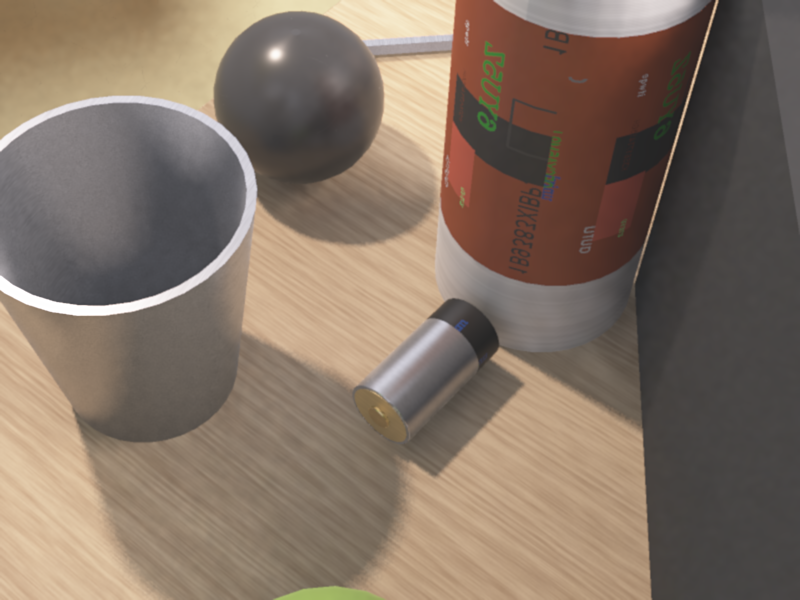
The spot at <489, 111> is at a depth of 368 mm.
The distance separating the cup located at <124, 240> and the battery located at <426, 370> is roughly 117 mm.
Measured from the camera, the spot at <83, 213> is 416 mm away.
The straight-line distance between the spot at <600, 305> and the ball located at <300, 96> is 132 mm.
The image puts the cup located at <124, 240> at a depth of 431 mm.
